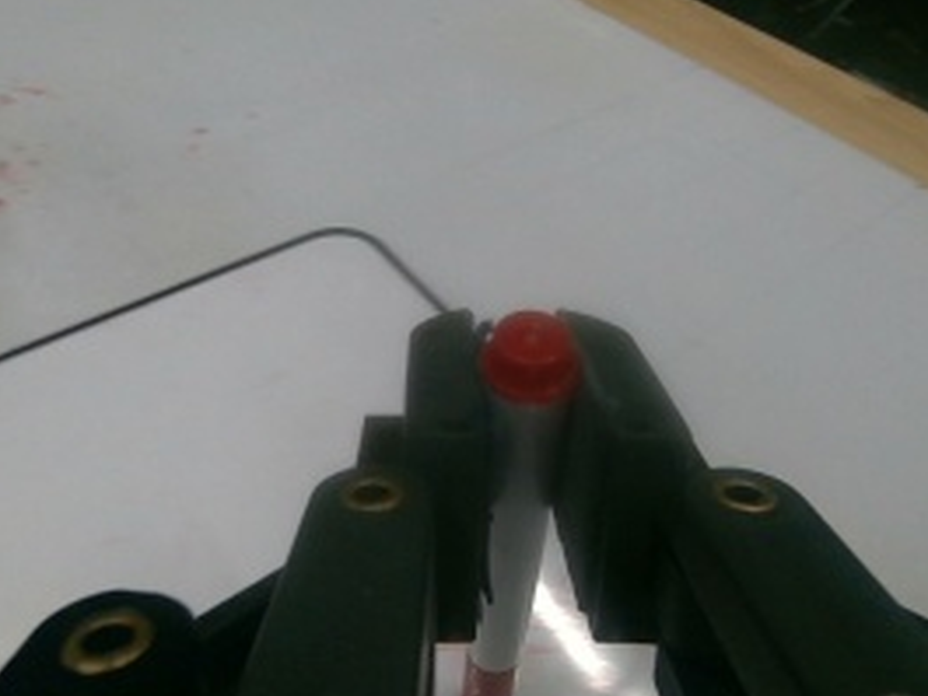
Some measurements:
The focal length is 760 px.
The red cap at <530, 361>: how wide?
1.1 centimeters
How far does the camera sit from the red cap at <530, 361>?
A) 1.4 centimeters B) 2.5 centimeters C) 4.7 centimeters D) 8.7 centimeters
D)
